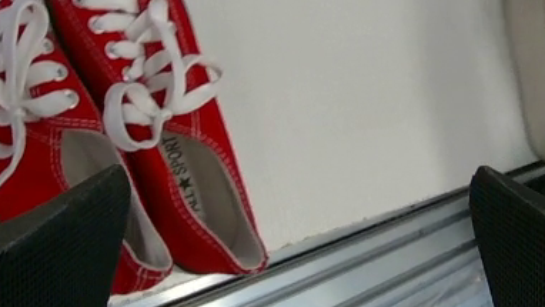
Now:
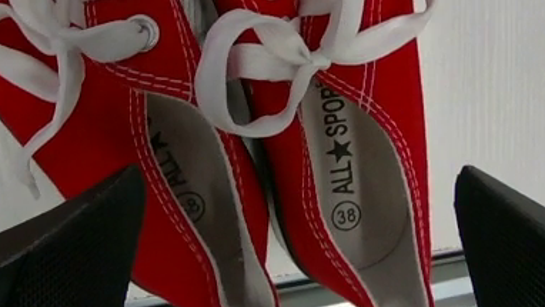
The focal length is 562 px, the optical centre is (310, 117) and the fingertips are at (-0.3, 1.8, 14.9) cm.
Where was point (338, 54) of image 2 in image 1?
[176, 108]
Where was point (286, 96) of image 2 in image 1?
[150, 133]
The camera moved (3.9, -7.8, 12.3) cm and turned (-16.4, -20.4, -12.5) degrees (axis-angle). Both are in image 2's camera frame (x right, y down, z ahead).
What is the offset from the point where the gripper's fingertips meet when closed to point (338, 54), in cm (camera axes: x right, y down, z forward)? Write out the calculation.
Match in image 1: (176, 108)
Lens distortion: small
Corrected for the turn = (176, 108) rotated by (16.4, 20.4, 12.5) degrees = (401, -65)
Parallax in y = -65 - 54 = -119 px
Pixels from centre = -65 - 117 = -182 px
Depth = (focal length * move down - pixels from centre * move ahead) / parallax = (562 * (-7.8) - (-182) * 12.3) / (-119) = (-4383.6 - (-2238.6)) / (-119) = -2145 / (-119) = 18.0 cm
Right of the camera = (x - centre x) * depth / focal length = (338 - 310) * 18.0 / 562 = 0.9 cm
Down from the camera = (y - centre y) * depth / focal length = (54 - 117) * 18.0 / 562 = -2.0 cm
From the fingertips = (right, down, depth) - fingertips = (0.9, -2.0, 18.0) - (-0.3, 1.8, 14.9) = (1.2, -3.8, 3.1) cm
Between the fingers? no
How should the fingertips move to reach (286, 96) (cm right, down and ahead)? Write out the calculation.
Match in image 1: (150, 133)
Lens distortion: small
Corrected for the turn = (150, 133) rotated by (16.4, 20.4, 12.5) degrees = (370, -43)
Parallax in y = -43 - 96 = -139 px
Pixels from centre = -43 - 117 = -160 px
Depth = (focal length * move down - pixels from centre * move ahead) / parallax = (562 * (-7.8) - (-160) * 12.3) / (-139) = (-4383.6 - (-1968)) / (-139) = -2415.6 / (-139) = 17.4 cm
Right of the camera = (x - centre x) * depth / focal length = (286 - 310) * 17.4 / 562 = -0.7 cm
Down from the camera = (y - centre y) * depth / focal length = (96 - 117) * 17.4 / 562 = -0.7 cm
From the fingertips = (right, down, depth) - fingertips = (-0.7, -0.7, 17.4) - (-0.3, 1.8, 14.9) = (-0.4, -2.5, 2.5) cm
Between the fingers? no
